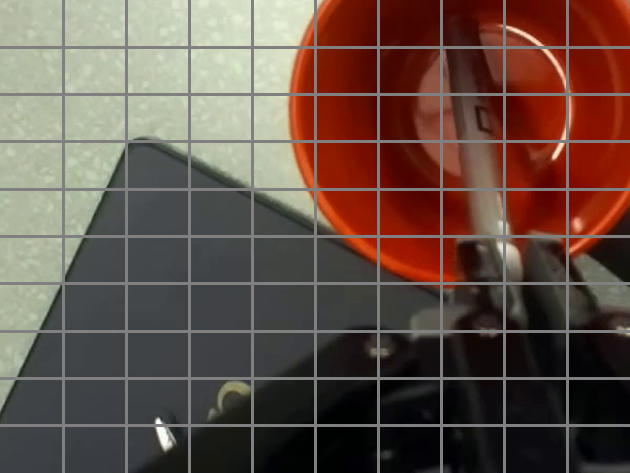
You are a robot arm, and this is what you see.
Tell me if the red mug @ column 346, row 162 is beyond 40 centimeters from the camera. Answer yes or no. no
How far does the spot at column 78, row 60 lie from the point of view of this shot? 30.2 centimeters
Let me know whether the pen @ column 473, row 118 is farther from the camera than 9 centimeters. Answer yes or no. yes
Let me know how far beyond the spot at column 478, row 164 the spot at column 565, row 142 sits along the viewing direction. 5.6 centimeters
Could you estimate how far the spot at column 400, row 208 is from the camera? 23.2 centimeters
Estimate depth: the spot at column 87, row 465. 30.7 centimeters
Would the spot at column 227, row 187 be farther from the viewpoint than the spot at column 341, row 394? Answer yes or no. yes
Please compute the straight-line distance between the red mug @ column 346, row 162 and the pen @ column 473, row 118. 3.8 centimeters
